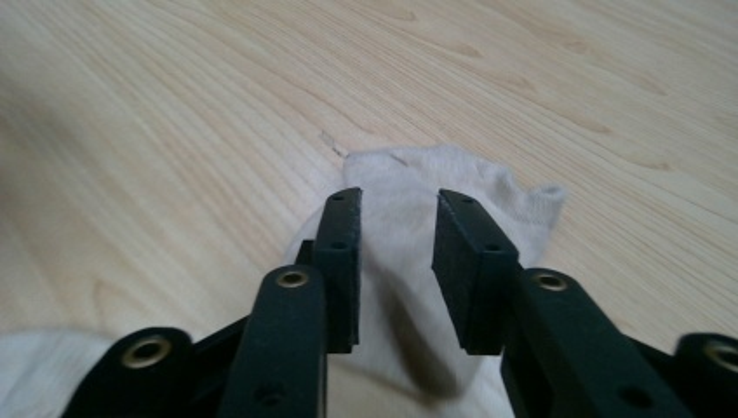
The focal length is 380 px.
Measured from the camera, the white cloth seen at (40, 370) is 4.6 inches away.
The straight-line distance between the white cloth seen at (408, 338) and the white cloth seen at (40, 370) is 4.6 inches.
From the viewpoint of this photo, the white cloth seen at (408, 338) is 5.2 inches away.
